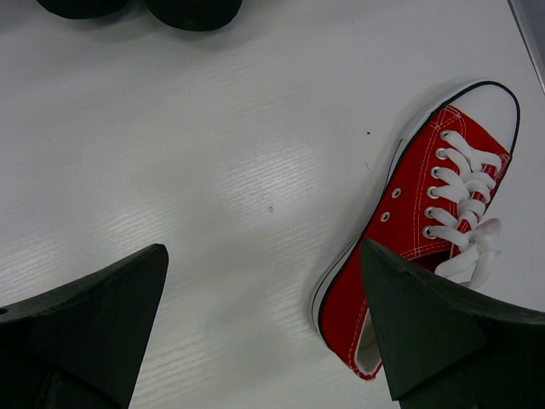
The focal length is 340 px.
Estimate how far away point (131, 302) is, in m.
0.11
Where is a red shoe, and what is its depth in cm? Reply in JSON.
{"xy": [451, 161], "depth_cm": 24.1}
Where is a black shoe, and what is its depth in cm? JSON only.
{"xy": [186, 14], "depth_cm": 22.6}
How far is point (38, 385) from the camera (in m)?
0.07
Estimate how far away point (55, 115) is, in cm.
25.6
